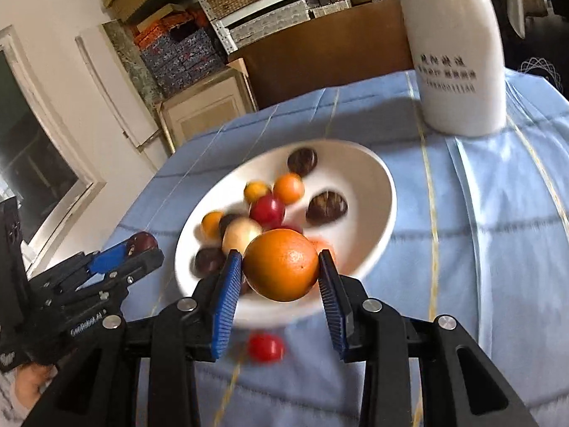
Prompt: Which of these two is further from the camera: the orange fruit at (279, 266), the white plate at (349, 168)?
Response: Looks like the white plate.

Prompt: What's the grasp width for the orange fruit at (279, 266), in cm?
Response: Just about 3.5 cm.

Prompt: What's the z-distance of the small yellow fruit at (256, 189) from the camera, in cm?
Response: Approximately 31.1 cm.

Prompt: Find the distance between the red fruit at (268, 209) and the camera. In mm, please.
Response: The red fruit at (268, 209) sits about 278 mm away.

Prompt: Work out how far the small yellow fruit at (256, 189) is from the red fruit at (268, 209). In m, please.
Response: Straight line: 0.043 m.

